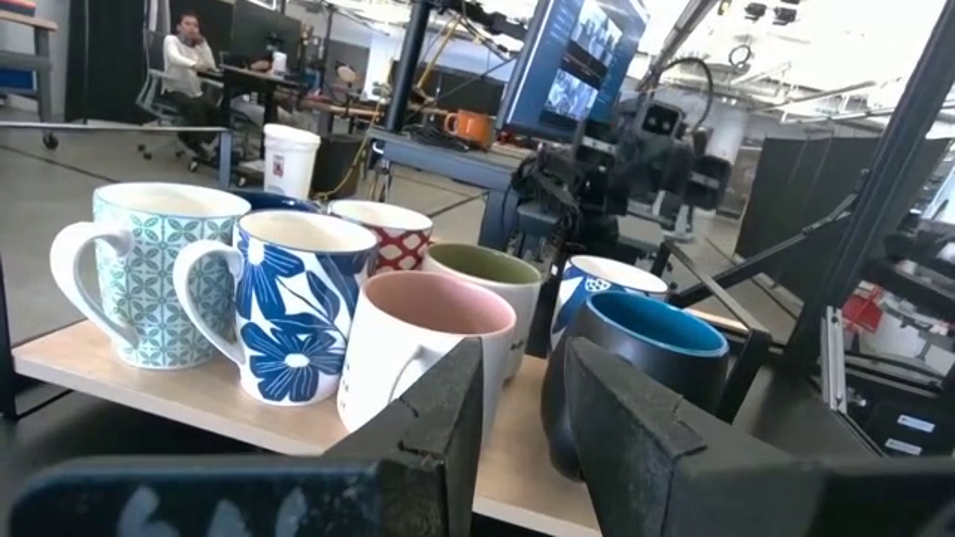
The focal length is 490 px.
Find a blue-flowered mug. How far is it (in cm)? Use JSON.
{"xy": [300, 258], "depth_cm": 25.6}
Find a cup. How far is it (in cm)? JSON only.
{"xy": [154, 217], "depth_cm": 25.9}
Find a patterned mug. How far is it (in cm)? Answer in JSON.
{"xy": [403, 225], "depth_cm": 36.1}
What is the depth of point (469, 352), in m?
0.095
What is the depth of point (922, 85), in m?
0.580
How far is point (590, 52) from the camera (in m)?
1.099
